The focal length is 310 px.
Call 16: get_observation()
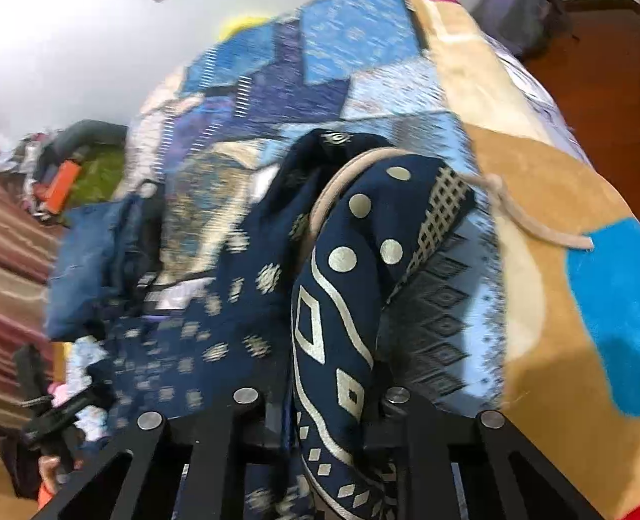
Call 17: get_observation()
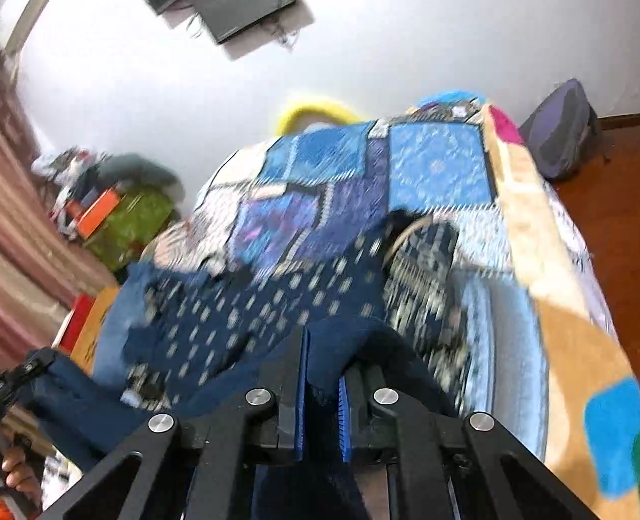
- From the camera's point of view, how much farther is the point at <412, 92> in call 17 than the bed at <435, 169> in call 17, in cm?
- 63.1 cm.
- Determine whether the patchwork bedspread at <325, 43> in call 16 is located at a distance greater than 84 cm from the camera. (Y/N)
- N.
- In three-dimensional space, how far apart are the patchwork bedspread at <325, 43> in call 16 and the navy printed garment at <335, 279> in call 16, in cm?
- 51.2 cm.
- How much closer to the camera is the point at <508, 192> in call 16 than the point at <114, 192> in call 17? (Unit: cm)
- 116.8 cm.
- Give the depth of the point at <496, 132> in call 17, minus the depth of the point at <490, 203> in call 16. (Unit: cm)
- 37.8 cm.
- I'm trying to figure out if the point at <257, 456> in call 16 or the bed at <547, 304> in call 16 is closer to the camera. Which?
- The point at <257, 456> in call 16.
